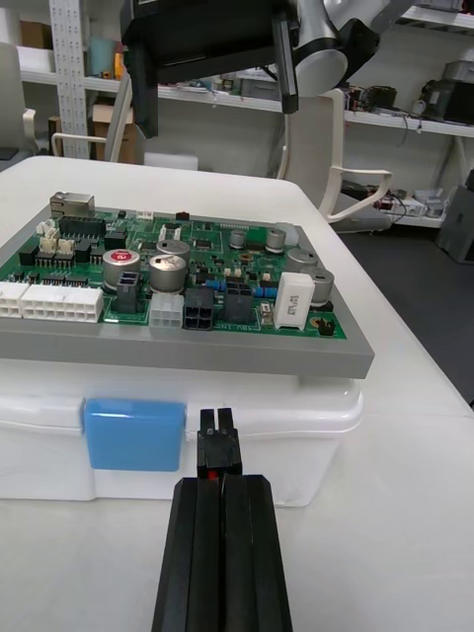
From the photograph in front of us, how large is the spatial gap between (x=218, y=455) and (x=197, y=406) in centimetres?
9.2

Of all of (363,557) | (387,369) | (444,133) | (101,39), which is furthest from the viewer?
(444,133)

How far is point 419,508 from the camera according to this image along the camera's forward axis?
0.282 m

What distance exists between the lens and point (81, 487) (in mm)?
249

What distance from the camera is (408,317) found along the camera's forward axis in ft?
7.153

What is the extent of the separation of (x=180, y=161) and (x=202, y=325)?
270.9cm

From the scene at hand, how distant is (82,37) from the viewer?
7.413ft

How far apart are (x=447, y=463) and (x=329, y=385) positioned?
0.621ft

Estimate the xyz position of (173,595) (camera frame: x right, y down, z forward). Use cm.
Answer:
(-1.2, 5.4, 7.4)

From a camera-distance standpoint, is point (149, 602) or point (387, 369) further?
point (387, 369)

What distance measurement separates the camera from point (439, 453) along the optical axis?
32.8 cm

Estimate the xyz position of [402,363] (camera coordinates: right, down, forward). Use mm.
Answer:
(191, 56, 437)

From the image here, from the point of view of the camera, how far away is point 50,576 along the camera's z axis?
0.724ft

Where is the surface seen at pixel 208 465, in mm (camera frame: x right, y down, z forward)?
(-7, 43, 109)

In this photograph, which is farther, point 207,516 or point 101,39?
point 101,39

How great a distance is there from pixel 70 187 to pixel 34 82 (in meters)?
2.222

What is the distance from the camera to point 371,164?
10.219 feet

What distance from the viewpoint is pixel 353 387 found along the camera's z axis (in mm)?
215

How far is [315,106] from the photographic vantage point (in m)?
1.586

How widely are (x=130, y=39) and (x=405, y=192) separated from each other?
343.4 cm

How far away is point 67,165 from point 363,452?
3.154ft

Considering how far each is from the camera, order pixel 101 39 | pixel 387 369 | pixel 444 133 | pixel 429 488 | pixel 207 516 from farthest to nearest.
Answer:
1. pixel 444 133
2. pixel 101 39
3. pixel 387 369
4. pixel 429 488
5. pixel 207 516

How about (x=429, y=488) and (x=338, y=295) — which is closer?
(x=338, y=295)
